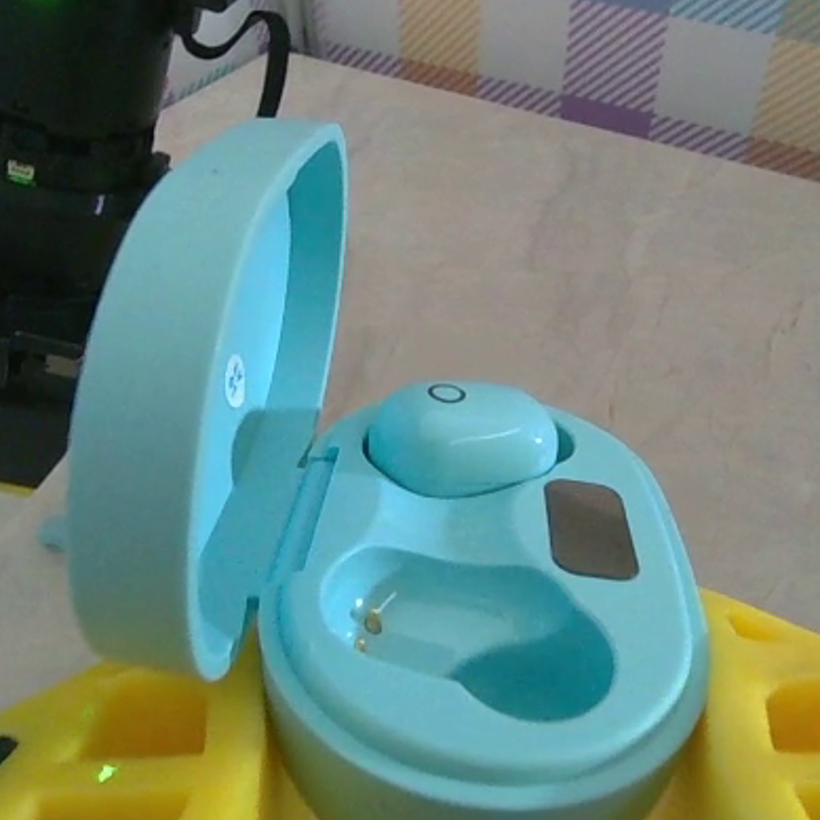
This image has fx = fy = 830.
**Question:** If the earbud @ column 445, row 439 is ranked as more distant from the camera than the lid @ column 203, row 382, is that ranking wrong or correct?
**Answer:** correct

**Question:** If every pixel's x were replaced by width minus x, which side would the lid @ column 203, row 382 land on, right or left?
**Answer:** right

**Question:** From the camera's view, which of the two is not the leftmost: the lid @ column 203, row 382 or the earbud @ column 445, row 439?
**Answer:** the earbud

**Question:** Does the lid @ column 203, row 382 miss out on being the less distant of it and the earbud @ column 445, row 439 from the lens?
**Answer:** no

